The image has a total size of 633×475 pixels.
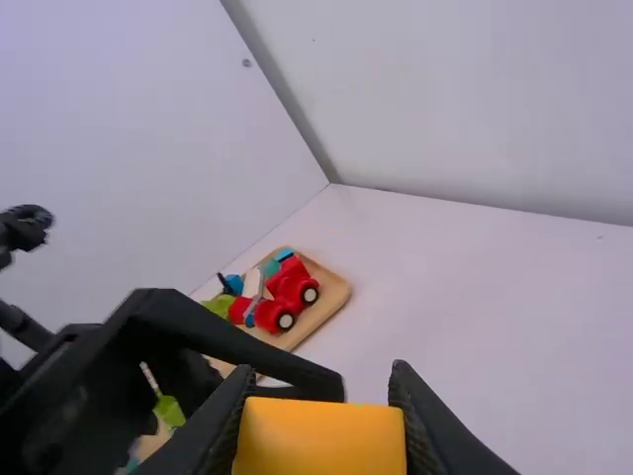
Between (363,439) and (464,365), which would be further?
(464,365)

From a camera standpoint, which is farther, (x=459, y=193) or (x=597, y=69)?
(x=459, y=193)

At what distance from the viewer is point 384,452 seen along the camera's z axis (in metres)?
0.07

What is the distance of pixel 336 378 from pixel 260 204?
0.71 metres

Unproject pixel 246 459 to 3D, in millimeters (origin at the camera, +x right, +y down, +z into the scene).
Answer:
(-14, 43, 76)

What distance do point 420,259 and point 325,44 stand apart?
363 millimetres

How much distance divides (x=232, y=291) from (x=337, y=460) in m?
0.61

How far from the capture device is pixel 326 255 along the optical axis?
24.58 inches

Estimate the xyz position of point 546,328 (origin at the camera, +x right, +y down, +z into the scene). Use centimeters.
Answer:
(18.9, 7.1, 31.7)

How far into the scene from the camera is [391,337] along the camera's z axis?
40.2 centimetres

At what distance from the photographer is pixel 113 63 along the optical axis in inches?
25.47

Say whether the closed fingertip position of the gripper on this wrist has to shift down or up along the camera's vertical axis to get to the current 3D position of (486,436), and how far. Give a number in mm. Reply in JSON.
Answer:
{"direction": "down", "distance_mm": 104}

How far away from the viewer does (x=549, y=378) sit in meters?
0.28

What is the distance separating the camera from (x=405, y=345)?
1.257 feet

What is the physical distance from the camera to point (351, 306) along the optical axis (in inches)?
18.97

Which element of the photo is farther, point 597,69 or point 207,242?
point 207,242

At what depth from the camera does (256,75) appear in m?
0.76

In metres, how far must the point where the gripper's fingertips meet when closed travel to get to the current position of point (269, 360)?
0.04

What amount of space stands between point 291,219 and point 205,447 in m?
0.79

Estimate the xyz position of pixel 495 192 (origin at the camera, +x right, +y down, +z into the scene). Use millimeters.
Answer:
(233, -65, 507)

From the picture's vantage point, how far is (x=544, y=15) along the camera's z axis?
12.78 inches

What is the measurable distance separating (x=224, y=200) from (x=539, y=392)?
64.2 centimetres

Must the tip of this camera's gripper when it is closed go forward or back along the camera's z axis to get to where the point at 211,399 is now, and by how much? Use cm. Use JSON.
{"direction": "back", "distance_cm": 2.1}

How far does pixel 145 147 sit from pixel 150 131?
3.1cm

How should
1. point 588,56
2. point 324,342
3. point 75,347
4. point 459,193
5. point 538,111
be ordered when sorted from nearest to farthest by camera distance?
point 75,347
point 588,56
point 538,111
point 324,342
point 459,193

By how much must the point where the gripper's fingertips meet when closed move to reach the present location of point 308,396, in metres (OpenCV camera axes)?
(-0.004, 0.019, 0.041)

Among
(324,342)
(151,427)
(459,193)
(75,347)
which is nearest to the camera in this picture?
(75,347)
